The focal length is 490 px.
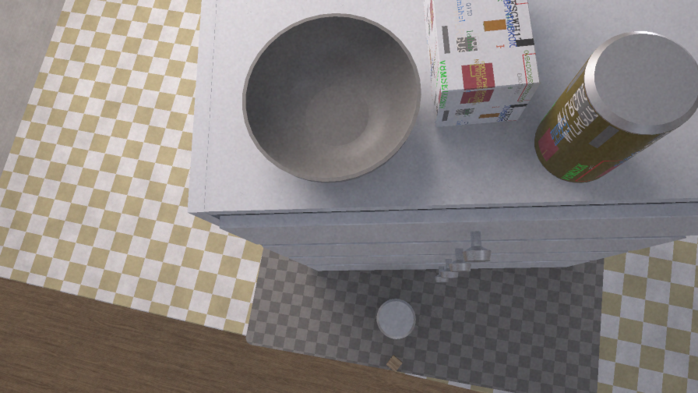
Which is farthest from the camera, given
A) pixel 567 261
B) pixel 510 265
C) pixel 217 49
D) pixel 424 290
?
pixel 424 290

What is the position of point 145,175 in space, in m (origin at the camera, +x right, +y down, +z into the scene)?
(-0.442, -0.045, 1.056)

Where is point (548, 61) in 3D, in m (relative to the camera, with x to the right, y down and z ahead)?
(0.173, -0.117, 0.421)

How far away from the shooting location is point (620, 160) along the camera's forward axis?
0.331 metres

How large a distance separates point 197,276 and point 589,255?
0.723 m

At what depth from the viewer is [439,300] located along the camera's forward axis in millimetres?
934

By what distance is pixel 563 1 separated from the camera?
43.1cm

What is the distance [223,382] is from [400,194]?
5.273 ft

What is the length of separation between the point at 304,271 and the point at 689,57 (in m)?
0.782

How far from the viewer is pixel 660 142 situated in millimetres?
395

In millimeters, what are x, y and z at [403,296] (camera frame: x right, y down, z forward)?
(106, 194, 943)

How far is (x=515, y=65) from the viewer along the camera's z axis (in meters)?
0.348

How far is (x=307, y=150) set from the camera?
41.9 cm

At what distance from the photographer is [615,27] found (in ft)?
1.381

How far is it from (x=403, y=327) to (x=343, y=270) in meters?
0.181

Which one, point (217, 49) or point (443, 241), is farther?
point (443, 241)

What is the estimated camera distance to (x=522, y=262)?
803 millimetres

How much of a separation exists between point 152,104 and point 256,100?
787 mm

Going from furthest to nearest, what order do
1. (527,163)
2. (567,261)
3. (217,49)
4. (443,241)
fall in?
(567,261)
(443,241)
(217,49)
(527,163)

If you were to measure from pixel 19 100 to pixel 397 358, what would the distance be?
1005 mm

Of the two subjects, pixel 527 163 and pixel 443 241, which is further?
pixel 443 241

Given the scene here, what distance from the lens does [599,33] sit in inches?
16.59
